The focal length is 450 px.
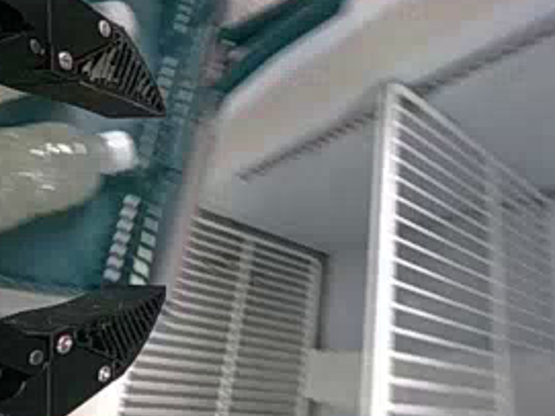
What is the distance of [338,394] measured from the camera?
2.500 feet

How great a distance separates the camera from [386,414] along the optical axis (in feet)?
0.928

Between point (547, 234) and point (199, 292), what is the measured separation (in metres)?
0.524

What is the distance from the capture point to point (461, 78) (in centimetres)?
37.1

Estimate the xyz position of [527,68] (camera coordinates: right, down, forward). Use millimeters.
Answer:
(206, -115, 349)

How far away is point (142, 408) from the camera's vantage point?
65.7 centimetres

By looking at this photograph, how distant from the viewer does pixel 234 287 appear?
0.780 metres

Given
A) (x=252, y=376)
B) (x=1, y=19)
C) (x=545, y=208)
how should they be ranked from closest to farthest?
(x=1, y=19) → (x=545, y=208) → (x=252, y=376)

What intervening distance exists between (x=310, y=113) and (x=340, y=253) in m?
0.464

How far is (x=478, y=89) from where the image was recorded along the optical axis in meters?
0.381

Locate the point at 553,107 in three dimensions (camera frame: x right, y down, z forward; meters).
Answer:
(0.255, -0.093, 0.388)

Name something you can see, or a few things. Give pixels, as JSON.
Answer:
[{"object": "basket", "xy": [140, 232]}, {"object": "clear white-capped bottle", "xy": [25, 175]}]

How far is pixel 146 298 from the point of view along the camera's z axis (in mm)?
173

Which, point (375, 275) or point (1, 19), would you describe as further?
point (375, 275)

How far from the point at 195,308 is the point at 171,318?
0.044 meters

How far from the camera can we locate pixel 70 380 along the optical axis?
135 mm

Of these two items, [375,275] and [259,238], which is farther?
[259,238]

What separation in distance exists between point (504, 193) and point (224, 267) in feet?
1.515
